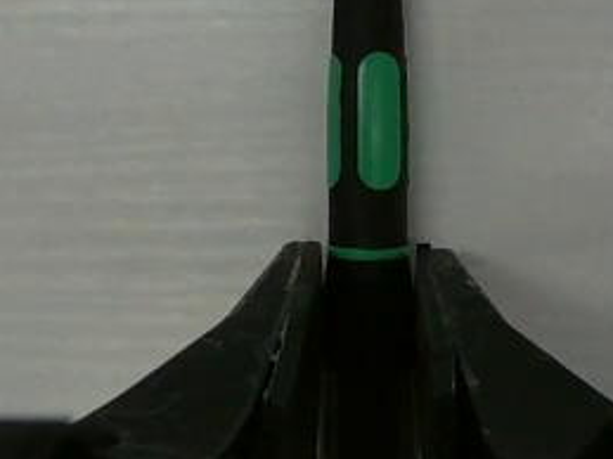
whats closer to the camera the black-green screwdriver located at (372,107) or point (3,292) The black-green screwdriver located at (372,107) sits closer.
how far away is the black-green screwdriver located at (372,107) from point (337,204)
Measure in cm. My estimate is 1.6 centimeters.
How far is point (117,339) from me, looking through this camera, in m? About 0.162 meters from the camera.
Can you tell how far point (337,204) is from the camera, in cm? Somewhere near 14.3 centimeters.
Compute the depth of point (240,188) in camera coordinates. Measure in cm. About 15.5 centimeters from the camera.
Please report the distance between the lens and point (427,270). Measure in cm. Estimated at 13.0 centimeters.
